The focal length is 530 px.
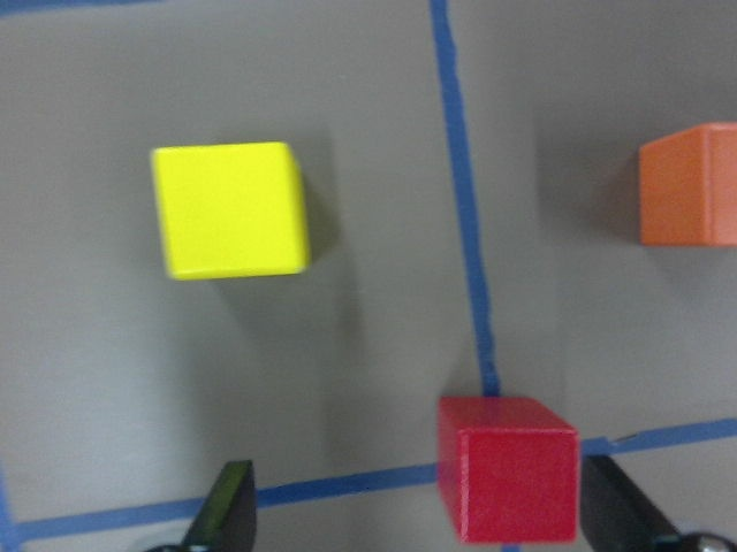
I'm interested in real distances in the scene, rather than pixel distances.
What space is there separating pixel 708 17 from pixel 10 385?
0.391 metres

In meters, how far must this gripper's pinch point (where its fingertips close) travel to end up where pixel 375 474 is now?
0.120

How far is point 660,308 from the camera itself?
0.274 metres

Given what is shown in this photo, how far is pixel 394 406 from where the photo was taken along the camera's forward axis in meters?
0.271

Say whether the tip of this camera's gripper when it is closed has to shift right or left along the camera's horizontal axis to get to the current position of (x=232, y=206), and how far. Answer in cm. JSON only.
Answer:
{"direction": "left", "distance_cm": 6.8}

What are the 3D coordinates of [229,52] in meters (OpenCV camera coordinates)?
(-0.069, -0.106, 0.254)

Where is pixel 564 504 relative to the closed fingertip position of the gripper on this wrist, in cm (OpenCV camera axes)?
(6.5, 3.4, 5.5)

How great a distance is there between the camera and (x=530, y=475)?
215 mm

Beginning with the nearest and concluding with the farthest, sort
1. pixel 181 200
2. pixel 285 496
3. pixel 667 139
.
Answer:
pixel 181 200
pixel 667 139
pixel 285 496

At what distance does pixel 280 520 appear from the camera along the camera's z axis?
27.2 centimetres

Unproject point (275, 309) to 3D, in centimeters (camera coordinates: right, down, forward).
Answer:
(-4.8, 1.7, 26.4)

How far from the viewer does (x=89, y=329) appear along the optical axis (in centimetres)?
26.1

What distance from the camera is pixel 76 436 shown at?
0.264 meters

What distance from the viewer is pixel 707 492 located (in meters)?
0.283

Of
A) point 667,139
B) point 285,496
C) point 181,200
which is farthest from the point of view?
point 285,496

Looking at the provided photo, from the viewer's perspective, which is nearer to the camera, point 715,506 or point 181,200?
point 181,200

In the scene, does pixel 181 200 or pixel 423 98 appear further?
pixel 423 98

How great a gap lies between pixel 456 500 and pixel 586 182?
165 mm

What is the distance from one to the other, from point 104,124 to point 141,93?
0.023 m

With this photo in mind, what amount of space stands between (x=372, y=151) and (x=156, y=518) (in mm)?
214

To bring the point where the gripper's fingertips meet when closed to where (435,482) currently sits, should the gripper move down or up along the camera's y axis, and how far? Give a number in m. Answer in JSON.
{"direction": "down", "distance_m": 0.048}

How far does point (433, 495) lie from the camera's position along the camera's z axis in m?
0.275

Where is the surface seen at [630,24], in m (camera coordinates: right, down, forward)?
(0.127, -0.124, 0.263)

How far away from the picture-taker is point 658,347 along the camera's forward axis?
27.6 centimetres

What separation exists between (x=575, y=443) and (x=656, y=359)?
3.53 inches

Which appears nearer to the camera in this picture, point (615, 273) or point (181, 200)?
point (181, 200)

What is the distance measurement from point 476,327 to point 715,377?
131 mm
